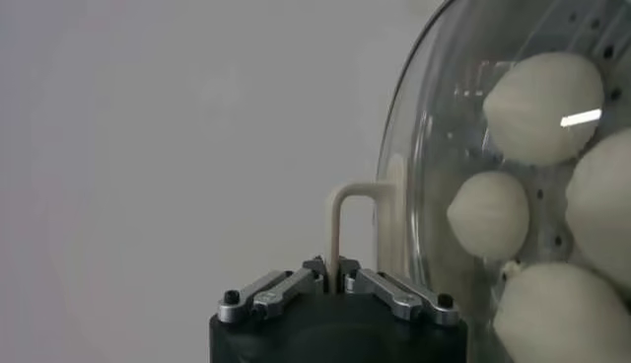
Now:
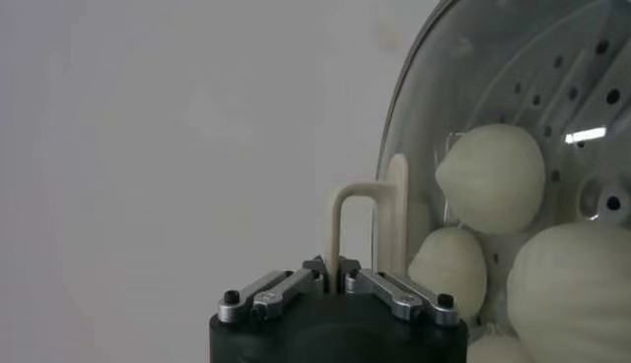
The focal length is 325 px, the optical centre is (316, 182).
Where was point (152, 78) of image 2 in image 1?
[179, 38]
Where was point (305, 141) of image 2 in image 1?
[330, 104]
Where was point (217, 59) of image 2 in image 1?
[244, 20]
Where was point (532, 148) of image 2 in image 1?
[588, 72]
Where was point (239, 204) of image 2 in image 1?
[264, 165]
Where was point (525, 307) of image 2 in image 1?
[591, 206]
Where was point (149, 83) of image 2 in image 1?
[176, 43]
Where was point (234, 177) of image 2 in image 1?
[259, 138]
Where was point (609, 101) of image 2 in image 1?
out of view
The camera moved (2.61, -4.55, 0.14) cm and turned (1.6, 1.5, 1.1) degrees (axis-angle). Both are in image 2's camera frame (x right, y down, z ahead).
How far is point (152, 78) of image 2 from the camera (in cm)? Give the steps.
Same point in image 1: (179, 38)
Lens distortion: small
Corrected for the turn = (179, 38) rotated by (-1.6, -1.5, -1.1) degrees = (168, 50)
Parallax in y = 50 - 78 = -28 px
Pixels from centre = 50 - 182 = -132 px
Depth = (focal length * move down - pixels from centre * move ahead) / parallax = (325 * (-4.55) - (-132) * 0.14) / (-28) = (-1478.75 - (-18.48)) / (-28) = -1460.27 / (-28) = 52.2 cm
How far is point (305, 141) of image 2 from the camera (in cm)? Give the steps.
Same point in image 1: (330, 104)
Lens distortion: small
Corrected for the turn = (330, 104) rotated by (-1.6, -1.5, -1.1) degrees = (320, 113)
Parallax in y = 113 - 141 = -28 px
Pixels from centre = 113 - 182 = -69 px
Depth = (focal length * move down - pixels from centre * move ahead) / parallax = (325 * (-4.55) - (-69) * 0.14) / (-28) = (-1478.75 - (-9.66)) / (-28) = -1469.09 / (-28) = 52.5 cm
